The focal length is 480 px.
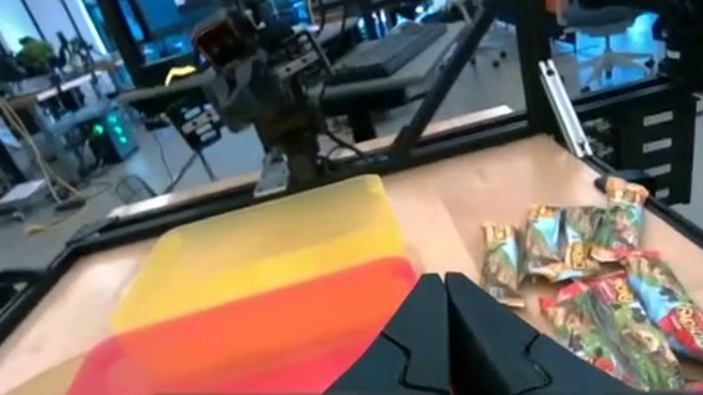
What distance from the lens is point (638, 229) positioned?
42.6 centimetres

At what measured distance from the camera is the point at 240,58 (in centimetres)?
53.0

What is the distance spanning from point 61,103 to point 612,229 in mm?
5126

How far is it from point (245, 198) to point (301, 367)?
15.95 inches

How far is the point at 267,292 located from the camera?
386mm

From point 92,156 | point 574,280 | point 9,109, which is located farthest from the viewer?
point 92,156

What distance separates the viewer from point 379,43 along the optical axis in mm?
1324

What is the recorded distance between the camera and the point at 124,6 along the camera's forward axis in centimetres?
117.1

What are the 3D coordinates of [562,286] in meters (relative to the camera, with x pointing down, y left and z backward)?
(0.076, -0.181, -0.392)

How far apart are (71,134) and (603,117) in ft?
15.882

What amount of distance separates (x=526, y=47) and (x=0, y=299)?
2.676 feet

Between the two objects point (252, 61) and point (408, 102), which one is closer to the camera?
point (252, 61)

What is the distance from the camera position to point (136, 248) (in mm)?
736

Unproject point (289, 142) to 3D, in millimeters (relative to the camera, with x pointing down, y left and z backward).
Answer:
(-78, 86, -692)

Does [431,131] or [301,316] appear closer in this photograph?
[301,316]

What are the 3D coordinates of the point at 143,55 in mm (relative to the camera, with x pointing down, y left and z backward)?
(-353, 512, -1237)

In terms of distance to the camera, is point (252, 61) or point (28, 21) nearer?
point (252, 61)

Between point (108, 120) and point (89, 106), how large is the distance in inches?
8.06

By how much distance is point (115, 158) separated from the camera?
473.4cm

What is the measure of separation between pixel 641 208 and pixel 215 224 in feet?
1.517

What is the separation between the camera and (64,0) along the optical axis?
16.570 ft

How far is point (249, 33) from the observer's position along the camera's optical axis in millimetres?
537

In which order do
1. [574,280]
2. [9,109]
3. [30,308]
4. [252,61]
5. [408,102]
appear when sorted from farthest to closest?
1. [9,109]
2. [408,102]
3. [30,308]
4. [252,61]
5. [574,280]
